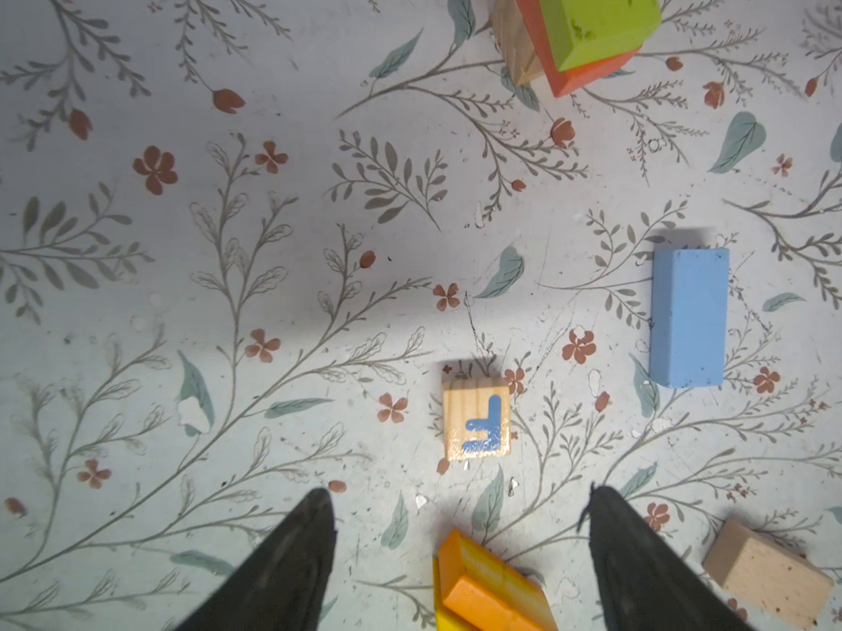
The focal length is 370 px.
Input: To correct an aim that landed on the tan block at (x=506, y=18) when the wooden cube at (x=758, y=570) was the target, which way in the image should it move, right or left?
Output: right
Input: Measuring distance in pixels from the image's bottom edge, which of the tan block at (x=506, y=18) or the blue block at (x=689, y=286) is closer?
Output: the blue block
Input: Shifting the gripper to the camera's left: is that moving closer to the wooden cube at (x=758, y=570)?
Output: no
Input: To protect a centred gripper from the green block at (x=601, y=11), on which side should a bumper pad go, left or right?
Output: right
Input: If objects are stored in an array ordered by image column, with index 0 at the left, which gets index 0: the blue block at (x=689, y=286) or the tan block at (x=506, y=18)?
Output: the tan block
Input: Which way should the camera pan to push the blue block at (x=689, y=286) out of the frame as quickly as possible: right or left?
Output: left
